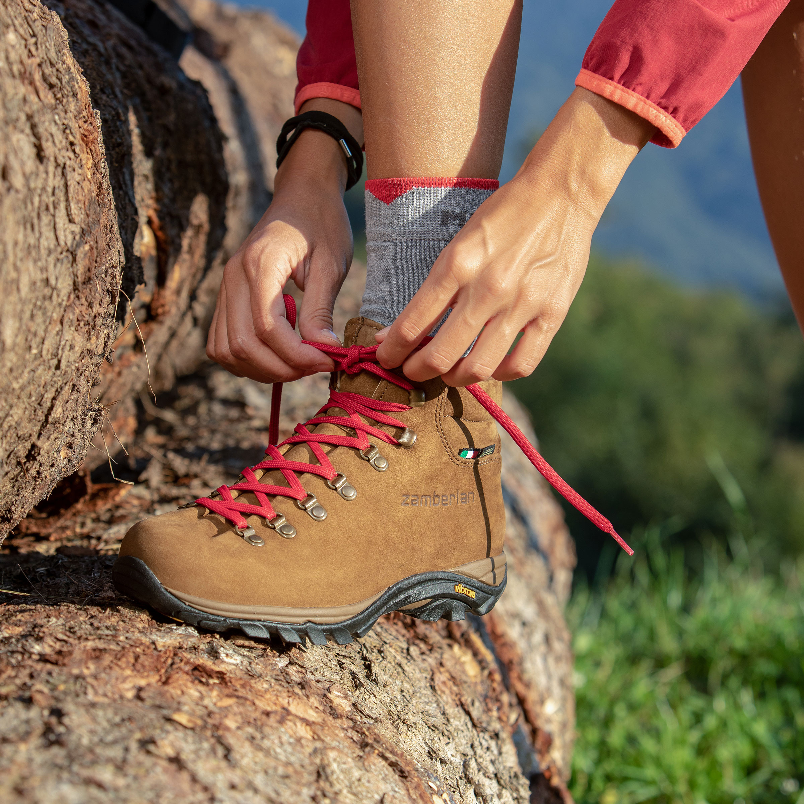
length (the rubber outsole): 27 cm.
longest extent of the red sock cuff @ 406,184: 10 cm.
